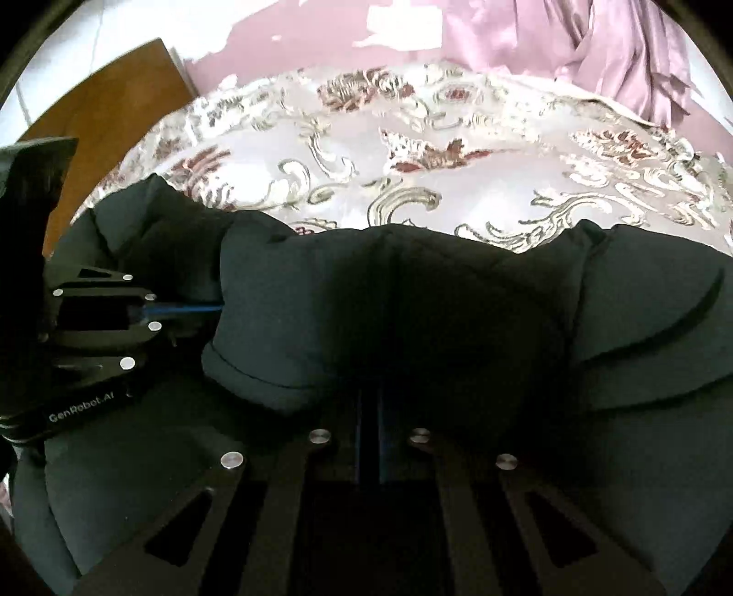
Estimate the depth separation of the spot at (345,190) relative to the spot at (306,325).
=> Approx. 9.2 centimeters.
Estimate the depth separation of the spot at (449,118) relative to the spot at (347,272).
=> Approx. 20.6 centimeters.
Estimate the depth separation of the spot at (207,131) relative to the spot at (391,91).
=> Approx. 18.2 centimeters.
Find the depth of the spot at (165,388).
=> Approx. 8.8 centimeters.
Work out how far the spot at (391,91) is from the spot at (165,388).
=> Approx. 49.9 centimeters.
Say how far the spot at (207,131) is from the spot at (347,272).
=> Approx. 76.5 centimeters.
